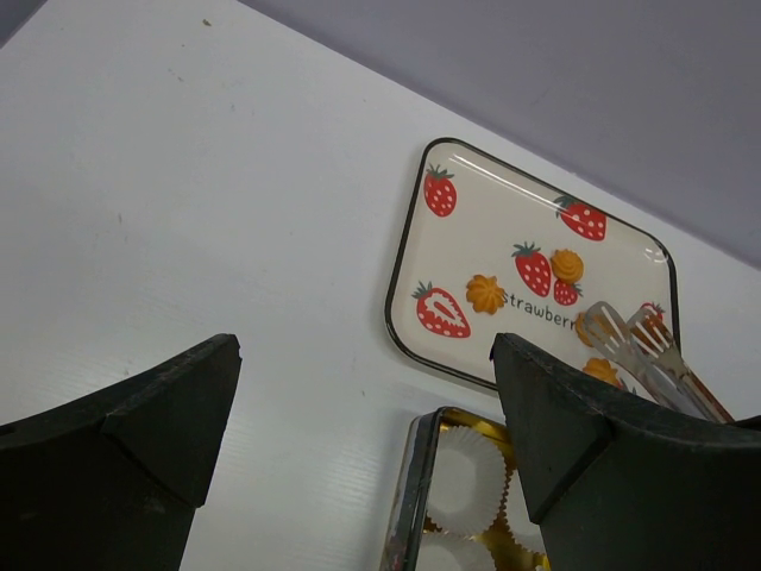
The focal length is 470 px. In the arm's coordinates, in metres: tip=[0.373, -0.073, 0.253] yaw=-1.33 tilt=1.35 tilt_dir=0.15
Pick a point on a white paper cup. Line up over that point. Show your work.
White paper cup: at (466, 490)
Spot straight below the gripper: (262, 442)
Error right in the picture ~ 0.168 m
Error up in the picture ~ -0.033 m
Picture right, in the arm's axes = (cos(yaw), sin(yaw)) = (cos(-1.33), sin(-1.33)) = (0.238, -0.971)
Picture up, in the arm's axes = (-sin(yaw), cos(yaw)) = (0.971, 0.238)
Move = error right * picture right + error up * picture up = 0.168 * (0.238, -0.971) + (-0.033) * (0.971, 0.238) = (0.008, -0.171) m
New position = tip + move = (0.373, -0.073) + (0.008, -0.171) = (0.381, -0.244) m
Length of the move = sqrt(0.008**2 + (-0.171)**2) = 0.171 m
Lined up to begin with (within 0.02 m)? 0.171 >= 0.02, so no
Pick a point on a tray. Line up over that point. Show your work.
Tray: at (482, 219)
Spot straight below the gripper: (262, 442)
Error right in the picture ~ 0.207 m
Error up in the picture ~ 0.238 m
Picture right, in the arm's axes = (cos(yaw), sin(yaw)) = (cos(-1.33), sin(-1.33)) = (0.238, -0.971)
Picture up, in the arm's axes = (-sin(yaw), cos(yaw)) = (0.971, 0.238)
Move = error right * picture right + error up * picture up = 0.207 * (0.238, -0.971) + 0.238 * (0.971, 0.238) = (0.280, -0.144) m
New position = tip + move = (0.373, -0.073) + (0.280, -0.144) = (0.653, -0.217) m
Length of the move = sqrt(0.280**2 + (-0.144)**2) = 0.315 m
Lined up to begin with (within 0.02 m)? 0.315 >= 0.02, so no
